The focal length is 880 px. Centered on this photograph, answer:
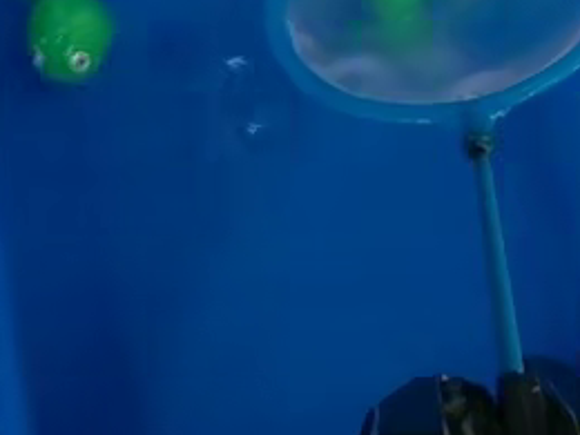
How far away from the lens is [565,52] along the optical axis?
17.2cm

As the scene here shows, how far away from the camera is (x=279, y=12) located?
0.192 metres

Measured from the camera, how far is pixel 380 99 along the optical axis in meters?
0.184

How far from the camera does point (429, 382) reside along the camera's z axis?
3.07 inches

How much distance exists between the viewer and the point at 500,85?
0.176 m

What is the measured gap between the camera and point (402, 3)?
0.610ft
